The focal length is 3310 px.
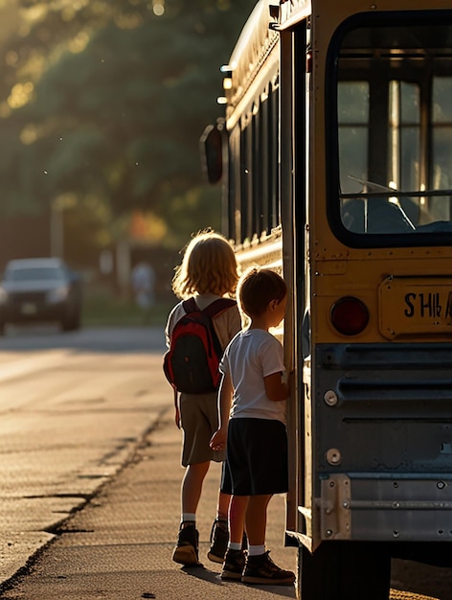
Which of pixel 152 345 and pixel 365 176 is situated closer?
pixel 365 176

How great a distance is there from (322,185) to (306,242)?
1.36 feet

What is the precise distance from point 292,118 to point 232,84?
7.90 metres

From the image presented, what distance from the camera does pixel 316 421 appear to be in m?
11.6

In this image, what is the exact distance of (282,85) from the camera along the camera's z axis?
1343cm

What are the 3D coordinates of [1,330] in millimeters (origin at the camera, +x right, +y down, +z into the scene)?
(-5086, 683, 74937)

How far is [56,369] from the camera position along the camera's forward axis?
152ft

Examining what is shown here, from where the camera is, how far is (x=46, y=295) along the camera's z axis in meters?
74.4

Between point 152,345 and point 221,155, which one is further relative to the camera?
point 152,345

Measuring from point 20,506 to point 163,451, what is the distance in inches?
226

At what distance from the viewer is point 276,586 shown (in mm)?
14492

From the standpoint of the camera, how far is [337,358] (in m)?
11.7

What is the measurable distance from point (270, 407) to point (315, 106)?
6.54ft

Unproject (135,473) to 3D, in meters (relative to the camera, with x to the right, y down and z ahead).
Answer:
(-0.62, 1.20, 22.77)

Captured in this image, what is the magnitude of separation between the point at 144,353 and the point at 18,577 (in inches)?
1529

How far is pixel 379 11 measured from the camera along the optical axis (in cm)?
1198

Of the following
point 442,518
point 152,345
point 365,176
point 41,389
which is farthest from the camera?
point 152,345

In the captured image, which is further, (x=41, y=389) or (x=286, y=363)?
(x=41, y=389)

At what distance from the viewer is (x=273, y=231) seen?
15.1m

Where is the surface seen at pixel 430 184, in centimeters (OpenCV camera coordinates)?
(85, -48, 1380)

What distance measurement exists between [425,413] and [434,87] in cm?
237

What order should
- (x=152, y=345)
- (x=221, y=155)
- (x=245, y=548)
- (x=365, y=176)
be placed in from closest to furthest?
1. (x=365, y=176)
2. (x=245, y=548)
3. (x=221, y=155)
4. (x=152, y=345)

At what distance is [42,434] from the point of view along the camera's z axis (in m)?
28.1
